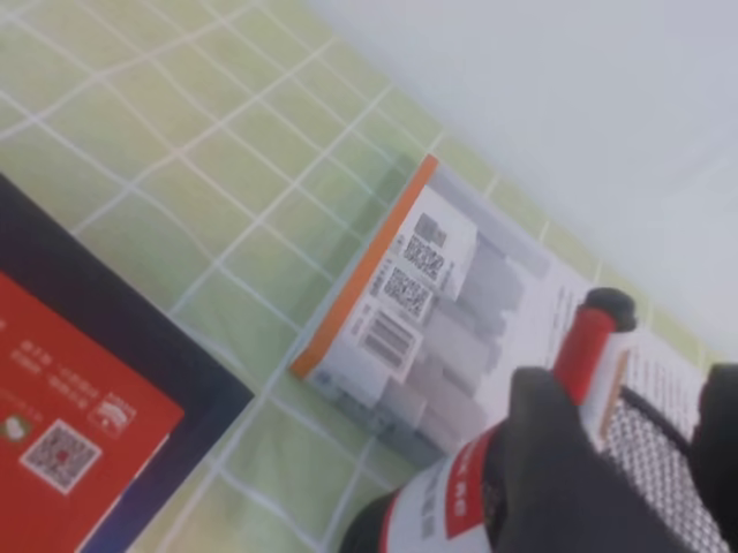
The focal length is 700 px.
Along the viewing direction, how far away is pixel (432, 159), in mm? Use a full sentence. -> In this image, the depth of pixel (432, 159) is roughly 415 millimetres.
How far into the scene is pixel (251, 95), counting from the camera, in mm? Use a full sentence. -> The z-distance from the camera to pixel (251, 95) is 384 millimetres.
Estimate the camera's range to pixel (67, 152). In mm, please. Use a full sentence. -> Relative to the camera, pixel (67, 152) sits at a depth of 286 millimetres.
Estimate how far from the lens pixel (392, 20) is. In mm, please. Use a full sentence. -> Pixel (392, 20) is at a depth of 469 millimetres.
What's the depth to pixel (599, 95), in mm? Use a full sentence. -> The range from the camera to pixel (599, 95) is 446 millimetres.
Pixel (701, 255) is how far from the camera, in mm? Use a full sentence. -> Along the camera's viewing axis, pixel (701, 255) is 480 millimetres out.
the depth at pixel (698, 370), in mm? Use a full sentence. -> Judging by eye, pixel (698, 370) is 481 millimetres from the camera.
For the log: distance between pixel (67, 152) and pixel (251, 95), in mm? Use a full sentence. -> Pixel (67, 152) and pixel (251, 95) sit about 125 millimetres from each other.
